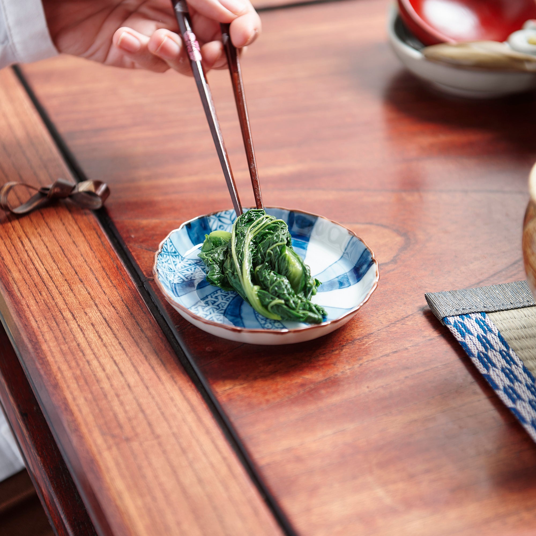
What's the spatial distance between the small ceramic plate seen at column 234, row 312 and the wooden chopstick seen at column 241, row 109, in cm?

~13.1cm

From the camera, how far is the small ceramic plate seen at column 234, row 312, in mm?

~392mm

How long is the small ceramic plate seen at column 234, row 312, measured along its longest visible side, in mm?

~117mm

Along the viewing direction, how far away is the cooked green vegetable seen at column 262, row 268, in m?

~0.390m

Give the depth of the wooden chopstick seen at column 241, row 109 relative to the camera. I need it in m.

~0.452m

